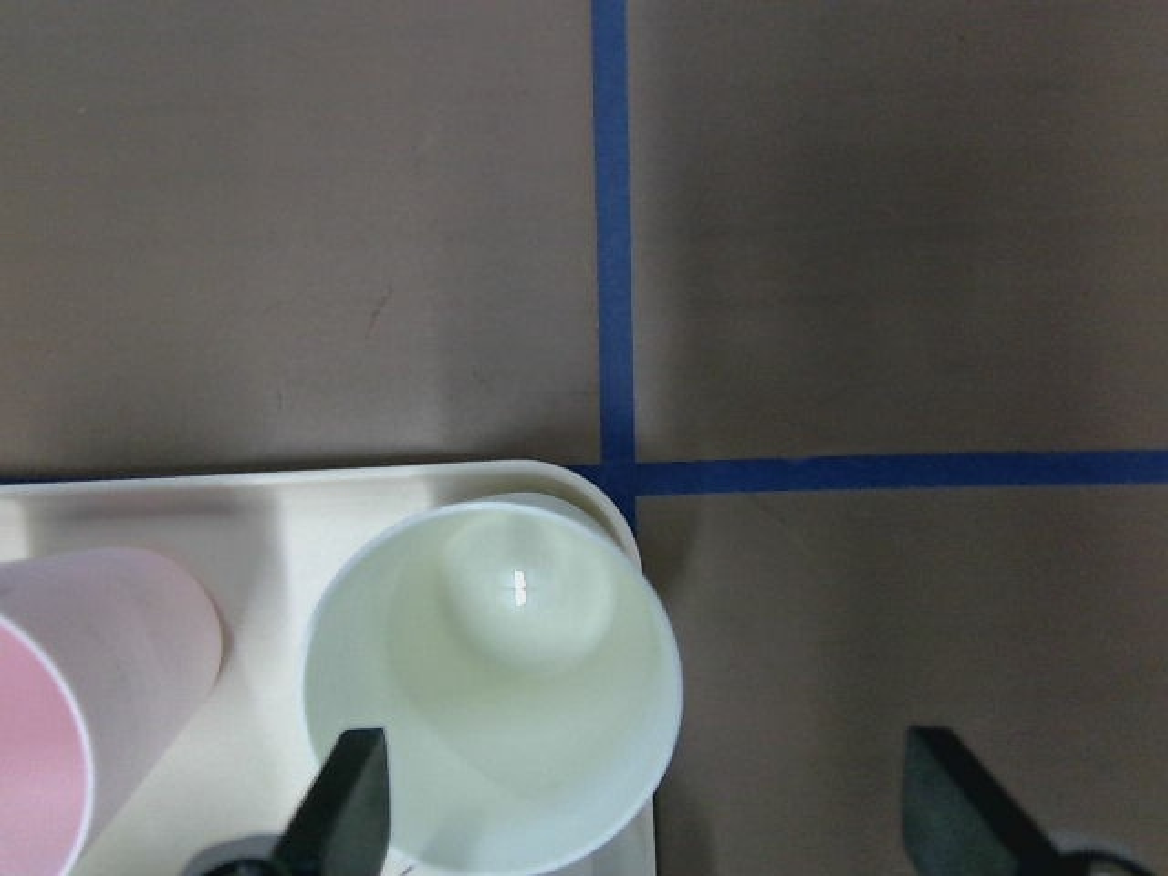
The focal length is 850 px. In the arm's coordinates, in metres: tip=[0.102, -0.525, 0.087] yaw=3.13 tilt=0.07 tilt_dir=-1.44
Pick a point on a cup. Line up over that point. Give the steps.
Cup: pixel (112, 639)
Where the gripper would land: (650, 716)
Error right in the image ≈ -0.121 m
Error up in the image ≈ 0.014 m
Image right, in the arm's axes = (cos(yaw), sin(yaw)) = (cos(3.13), sin(3.13)) = (-1.000, 0.012)
Image up, in the arm's axes = (-sin(yaw), cos(yaw)) = (-0.012, -1.000)
Move = error right × image right + error up × image up = -0.121 × (-1.000, 0.012) + 0.014 × (-0.012, -1.000) = (0.121, -0.015) m
Target = tip + move = (0.102, -0.525) + (0.121, -0.015) = (0.223, -0.540) m
Distance to move = √(0.121² + (-0.015)²) = 0.122 m
Lined up before the move (within 0.02 m)? 0.122 ≥ 0.02, so no
